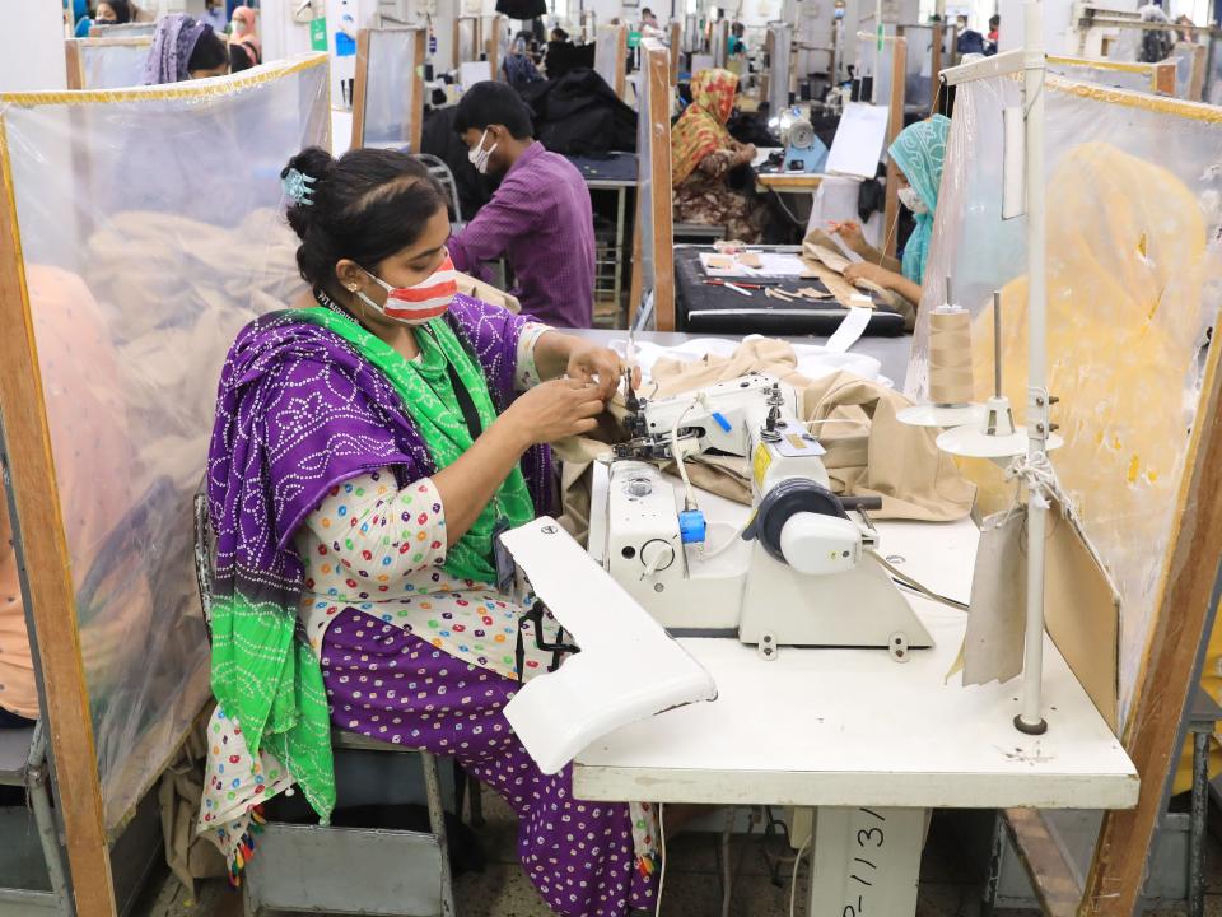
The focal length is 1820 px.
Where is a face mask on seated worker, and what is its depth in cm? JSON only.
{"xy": [416, 297], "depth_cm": 230.1}
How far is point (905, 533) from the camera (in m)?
2.296
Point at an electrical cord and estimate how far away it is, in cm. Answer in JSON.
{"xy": [680, 457], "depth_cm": 219.2}
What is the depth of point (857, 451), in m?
2.424
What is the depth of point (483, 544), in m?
2.364
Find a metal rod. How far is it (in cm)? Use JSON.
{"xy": [997, 343], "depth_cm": 190.3}
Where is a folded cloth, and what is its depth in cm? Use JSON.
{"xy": [834, 426], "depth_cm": 246.4}
